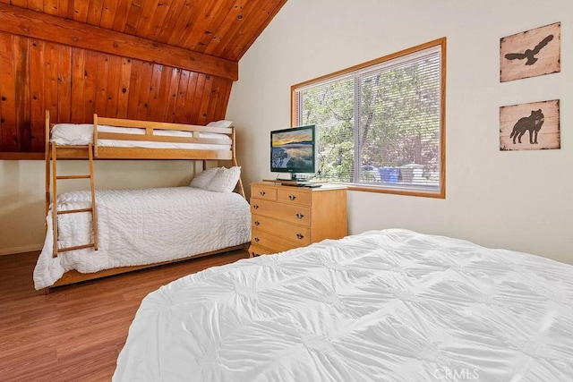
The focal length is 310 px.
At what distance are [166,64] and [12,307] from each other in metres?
2.81

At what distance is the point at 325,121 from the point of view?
320 centimetres

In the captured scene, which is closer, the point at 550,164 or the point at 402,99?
the point at 550,164

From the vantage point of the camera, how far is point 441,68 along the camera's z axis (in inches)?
85.4

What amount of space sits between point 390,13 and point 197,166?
338cm

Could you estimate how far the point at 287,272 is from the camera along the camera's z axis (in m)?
1.16

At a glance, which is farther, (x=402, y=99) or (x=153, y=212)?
(x=153, y=212)

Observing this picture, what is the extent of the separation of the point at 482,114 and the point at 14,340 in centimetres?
316

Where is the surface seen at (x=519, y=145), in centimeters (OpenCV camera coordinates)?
(136, -27, 182)

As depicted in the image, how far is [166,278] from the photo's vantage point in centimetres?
292

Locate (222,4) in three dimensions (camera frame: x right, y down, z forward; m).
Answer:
(-0.68, -1.99, 3.33)

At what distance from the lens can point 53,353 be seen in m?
1.75

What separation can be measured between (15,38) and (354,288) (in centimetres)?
384

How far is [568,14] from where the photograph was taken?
64.5 inches

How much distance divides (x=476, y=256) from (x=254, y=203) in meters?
2.12

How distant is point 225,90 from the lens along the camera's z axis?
176 inches

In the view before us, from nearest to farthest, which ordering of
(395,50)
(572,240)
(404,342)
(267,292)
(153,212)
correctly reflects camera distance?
(404,342)
(267,292)
(572,240)
(395,50)
(153,212)

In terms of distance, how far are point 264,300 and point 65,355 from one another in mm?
1521

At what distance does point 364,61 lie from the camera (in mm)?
2674

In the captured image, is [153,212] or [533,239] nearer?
[533,239]

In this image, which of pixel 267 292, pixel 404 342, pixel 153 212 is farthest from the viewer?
pixel 153 212

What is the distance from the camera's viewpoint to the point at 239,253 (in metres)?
3.76

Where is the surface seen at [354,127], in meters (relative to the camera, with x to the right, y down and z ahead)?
(0.63, -0.59, 2.89)
